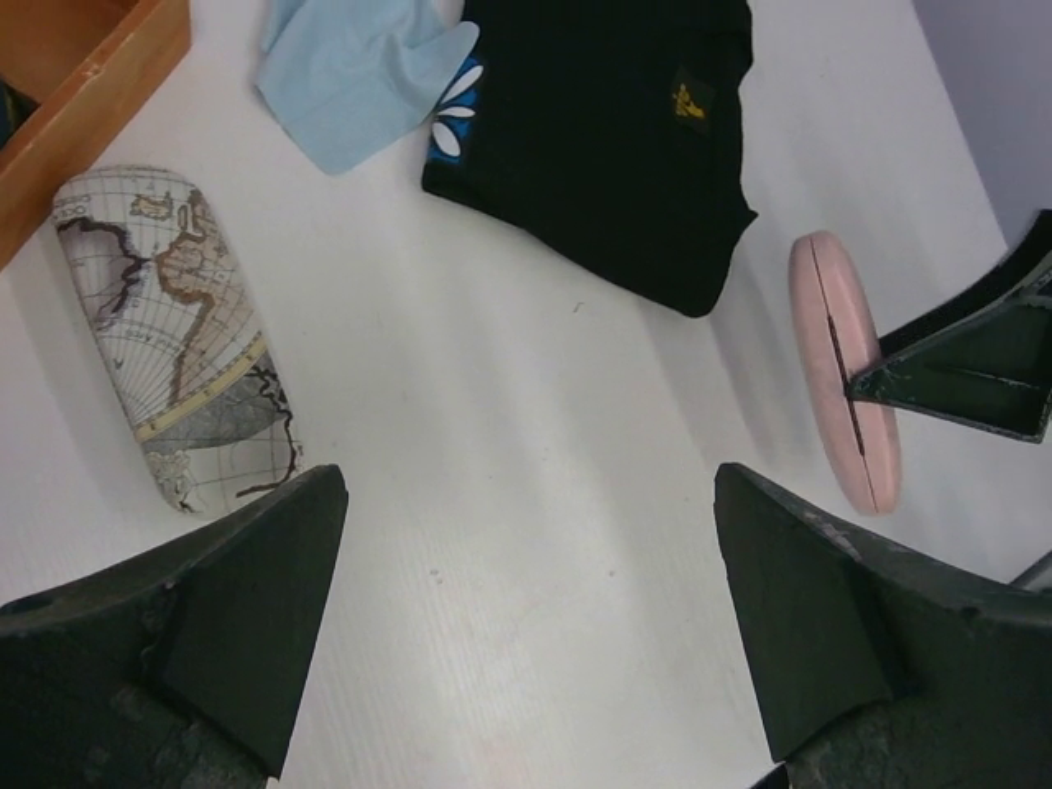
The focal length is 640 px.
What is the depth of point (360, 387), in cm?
32.6
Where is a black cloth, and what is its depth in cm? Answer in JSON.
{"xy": [600, 140], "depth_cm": 39.8}
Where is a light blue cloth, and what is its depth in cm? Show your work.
Location: (355, 73)
Edges: (258, 87), (446, 87)
Span in pixels = 446 - 258 = 188 px
Real span ≈ 10.0 cm
Distance from the camera = focal length * real span / span in pixels = 640 * 10.0 / 188 = 34.0 cm
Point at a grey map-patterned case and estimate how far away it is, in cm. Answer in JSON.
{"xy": [166, 304], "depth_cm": 26.0}
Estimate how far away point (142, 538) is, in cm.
27.2
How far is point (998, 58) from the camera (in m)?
0.639
